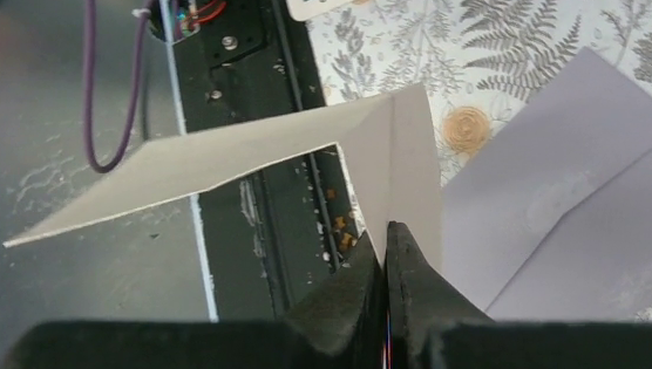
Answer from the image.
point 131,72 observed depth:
58.1 centimeters.
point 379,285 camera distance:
10.2 centimeters.
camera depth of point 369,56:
46.1 centimeters.
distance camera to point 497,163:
39.4 centimeters.
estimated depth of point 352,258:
11.2 centimeters.
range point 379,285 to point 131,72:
54.7 centimeters.
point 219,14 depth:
53.6 centimeters.
